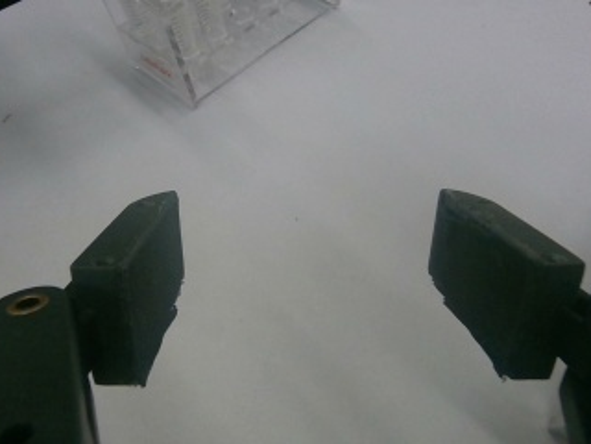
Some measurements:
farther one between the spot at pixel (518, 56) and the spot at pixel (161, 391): The spot at pixel (518, 56)
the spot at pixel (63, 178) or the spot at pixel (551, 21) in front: The spot at pixel (63, 178)
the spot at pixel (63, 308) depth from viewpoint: 6.5 centimeters
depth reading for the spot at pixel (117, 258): 7.0 centimeters
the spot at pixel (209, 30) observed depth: 25.1 centimeters
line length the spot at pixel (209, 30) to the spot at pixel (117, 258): 22.3 centimeters
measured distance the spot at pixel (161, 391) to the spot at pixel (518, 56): 30.2 centimeters
